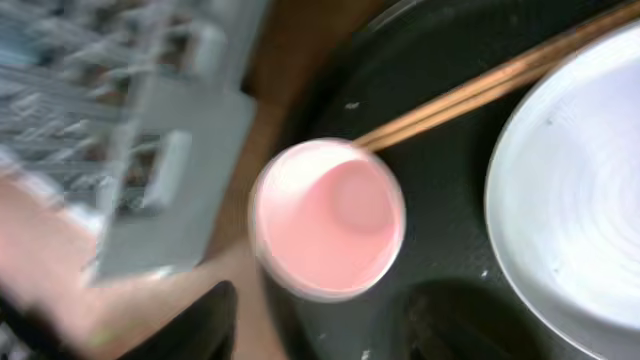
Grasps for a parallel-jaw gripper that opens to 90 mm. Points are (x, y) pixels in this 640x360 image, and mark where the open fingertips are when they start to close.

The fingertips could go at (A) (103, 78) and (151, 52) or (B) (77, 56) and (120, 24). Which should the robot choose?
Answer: B

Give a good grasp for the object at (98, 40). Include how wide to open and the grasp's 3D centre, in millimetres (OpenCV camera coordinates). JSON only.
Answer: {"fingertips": [[90, 29], [102, 58]], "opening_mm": 33, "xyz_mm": [-213, -130, 309]}

